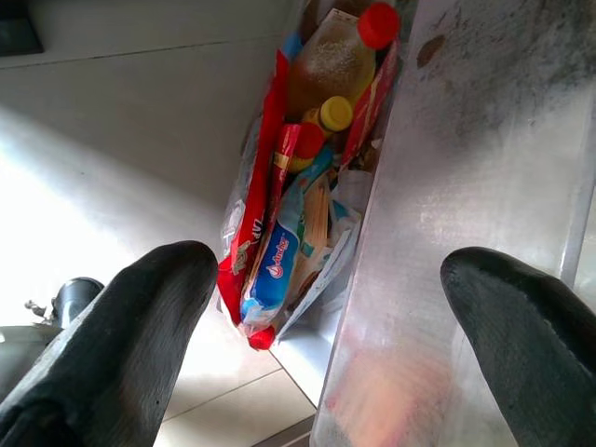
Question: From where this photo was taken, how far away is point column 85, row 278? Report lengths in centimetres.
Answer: About 56.3cm from the camera.

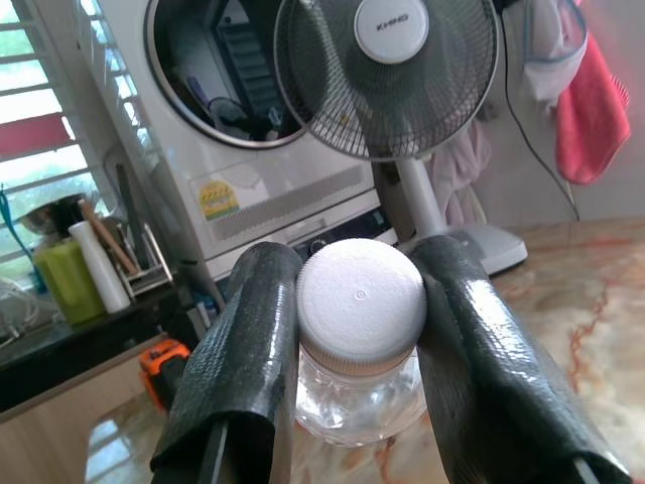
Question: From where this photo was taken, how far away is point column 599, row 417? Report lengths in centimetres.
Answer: About 30.8cm from the camera.

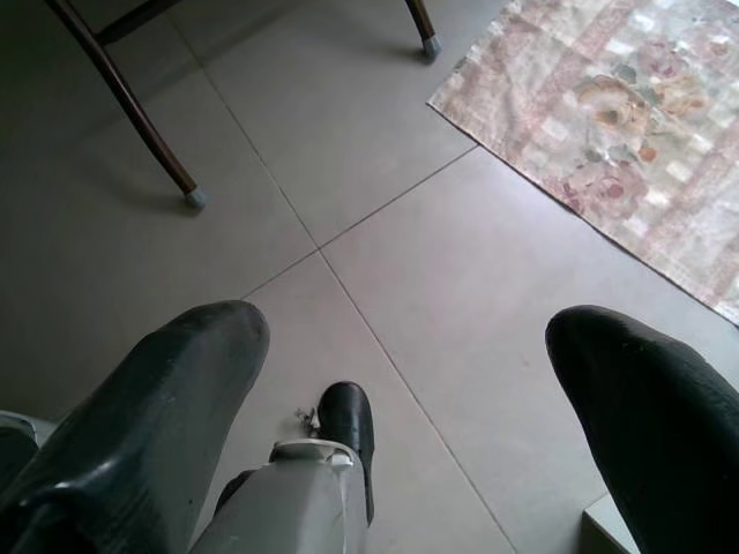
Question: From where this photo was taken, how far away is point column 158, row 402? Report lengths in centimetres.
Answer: About 6.0cm from the camera.

